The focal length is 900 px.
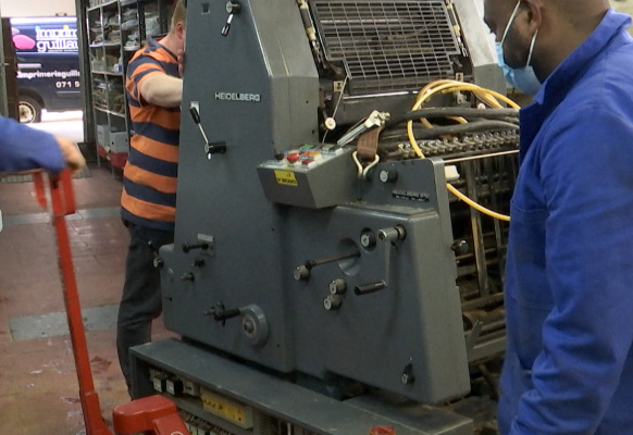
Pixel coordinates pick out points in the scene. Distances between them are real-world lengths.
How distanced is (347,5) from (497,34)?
130 cm

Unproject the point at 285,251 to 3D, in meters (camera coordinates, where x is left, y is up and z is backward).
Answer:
(0.09, -0.10, -2.58)

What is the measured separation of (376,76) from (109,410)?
205 cm

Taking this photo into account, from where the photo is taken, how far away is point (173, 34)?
3.50 meters

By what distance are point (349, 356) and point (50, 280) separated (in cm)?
412

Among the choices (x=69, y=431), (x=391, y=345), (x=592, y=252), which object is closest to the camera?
(x=592, y=252)

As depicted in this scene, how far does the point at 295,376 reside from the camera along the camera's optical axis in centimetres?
271

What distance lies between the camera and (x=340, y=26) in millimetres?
2651

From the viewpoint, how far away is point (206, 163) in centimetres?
280

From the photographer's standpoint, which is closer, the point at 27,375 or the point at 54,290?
the point at 27,375

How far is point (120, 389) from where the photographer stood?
13.5 feet

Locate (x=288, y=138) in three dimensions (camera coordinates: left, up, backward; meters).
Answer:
(0.08, 0.22, -2.48)

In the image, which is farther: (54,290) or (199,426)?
(54,290)

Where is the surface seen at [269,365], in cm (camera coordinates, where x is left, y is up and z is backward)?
(14, -44, -269)

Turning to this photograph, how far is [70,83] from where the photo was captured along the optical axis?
16.2 m

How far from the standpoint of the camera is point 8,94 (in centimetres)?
1173

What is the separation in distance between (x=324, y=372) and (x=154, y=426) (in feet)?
1.89

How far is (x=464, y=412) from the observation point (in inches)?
104

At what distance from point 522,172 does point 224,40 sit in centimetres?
144

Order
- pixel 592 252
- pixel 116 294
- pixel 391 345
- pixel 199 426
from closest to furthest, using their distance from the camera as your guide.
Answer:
pixel 592 252 < pixel 391 345 < pixel 199 426 < pixel 116 294

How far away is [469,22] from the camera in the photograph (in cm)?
296

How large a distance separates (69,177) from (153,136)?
3.23 feet

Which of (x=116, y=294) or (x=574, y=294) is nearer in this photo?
(x=574, y=294)
